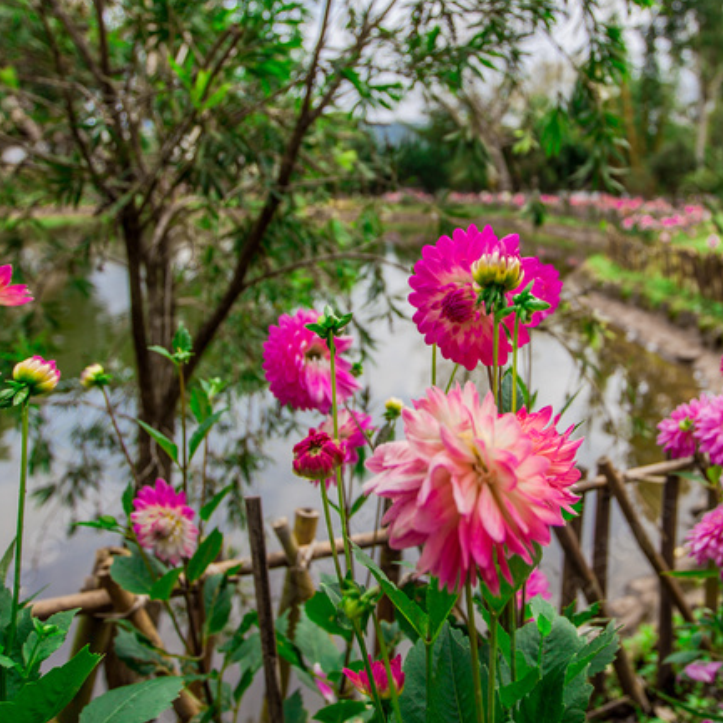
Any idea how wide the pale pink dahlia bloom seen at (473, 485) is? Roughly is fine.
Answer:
Roughly 0.15 meters
